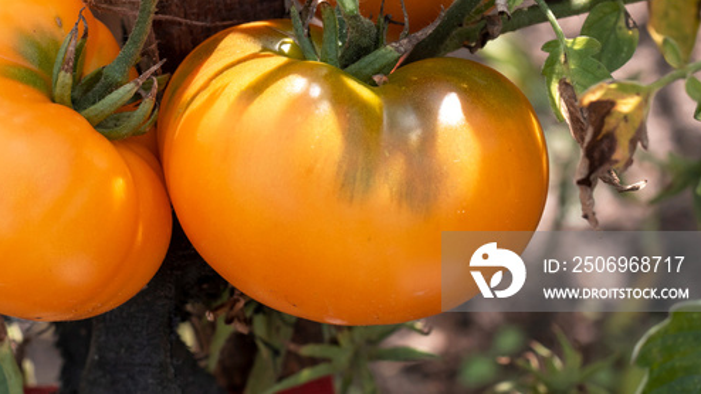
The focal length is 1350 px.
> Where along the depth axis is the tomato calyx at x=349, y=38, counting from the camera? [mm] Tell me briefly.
379 millimeters or so.
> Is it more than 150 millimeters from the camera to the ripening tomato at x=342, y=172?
Yes
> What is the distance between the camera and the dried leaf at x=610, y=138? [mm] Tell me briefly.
About 346 millimeters from the camera.
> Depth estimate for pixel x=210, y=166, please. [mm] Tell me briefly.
Roughly 365 millimeters from the viewpoint.
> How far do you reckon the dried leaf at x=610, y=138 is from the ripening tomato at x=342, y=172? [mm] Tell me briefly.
69 millimeters
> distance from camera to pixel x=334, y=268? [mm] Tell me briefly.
That's 358 millimeters.
